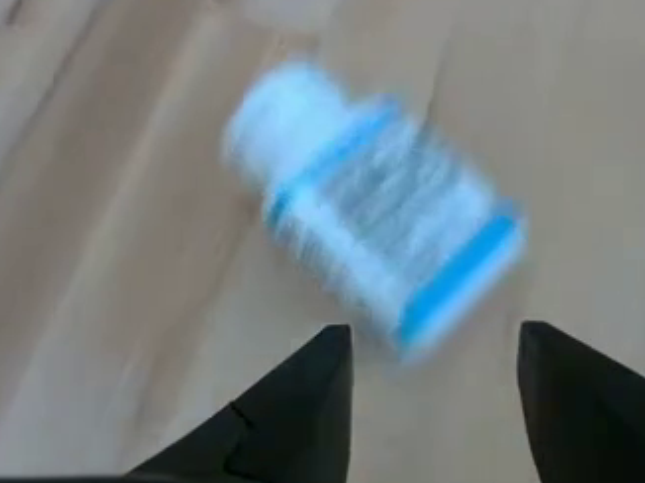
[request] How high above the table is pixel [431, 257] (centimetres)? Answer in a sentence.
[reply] Its height is 3.8 cm.
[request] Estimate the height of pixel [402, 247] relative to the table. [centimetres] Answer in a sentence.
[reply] It's 3.8 cm up.
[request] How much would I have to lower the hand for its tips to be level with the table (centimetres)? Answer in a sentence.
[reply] I'd estimate 8.8 cm.
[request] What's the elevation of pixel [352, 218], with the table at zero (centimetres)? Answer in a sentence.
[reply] Its height is 3.9 cm.
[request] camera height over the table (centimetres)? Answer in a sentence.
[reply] It's 19.5 cm up.
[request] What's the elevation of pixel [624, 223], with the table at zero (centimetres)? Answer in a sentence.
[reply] It's 0.0 cm up.
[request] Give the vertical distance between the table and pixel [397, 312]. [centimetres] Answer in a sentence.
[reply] It's 3.5 cm up.
